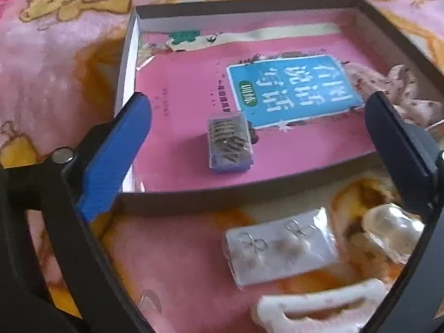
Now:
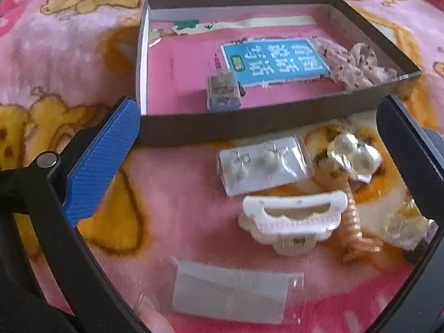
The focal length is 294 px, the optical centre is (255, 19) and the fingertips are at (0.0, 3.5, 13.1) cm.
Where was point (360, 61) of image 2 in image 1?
[399, 91]
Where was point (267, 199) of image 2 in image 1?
[288, 299]
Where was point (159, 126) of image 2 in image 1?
[148, 200]
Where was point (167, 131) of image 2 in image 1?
[159, 202]
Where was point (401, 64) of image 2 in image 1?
out of view
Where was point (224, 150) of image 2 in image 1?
[232, 229]
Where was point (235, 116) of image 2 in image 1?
[245, 186]
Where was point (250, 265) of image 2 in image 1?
out of view
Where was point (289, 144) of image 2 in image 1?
[315, 219]
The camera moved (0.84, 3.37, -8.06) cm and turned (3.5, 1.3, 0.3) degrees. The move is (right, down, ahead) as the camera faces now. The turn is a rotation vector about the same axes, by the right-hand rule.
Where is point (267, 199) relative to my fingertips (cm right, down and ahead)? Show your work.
Match in image 1: (288, 299)
Lens distortion: too large to triangulate
Depth by eye ≈ 17.3 cm
Right of the camera ≈ 0.8 cm
Down from the camera ≈ 12.3 cm
From the fingertips = (right, down, depth) - fingertips = (0.8, 12.3, 17.3) - (0.0, 3.5, 13.1) = (0.8, 8.8, 4.2) cm
Between the fingers? no
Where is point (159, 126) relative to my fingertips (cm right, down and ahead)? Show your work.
Match in image 1: (148, 200)
Lens distortion: too large to triangulate
Depth by eye ≈ 21.4 cm
Right of the camera ≈ -7.6 cm
Down from the camera ≈ 8.5 cm
From the fingertips = (right, down, depth) - fingertips = (-7.6, 8.5, 21.4) - (0.0, 3.5, 13.1) = (-7.6, 5.0, 8.3) cm
Between the fingers? no
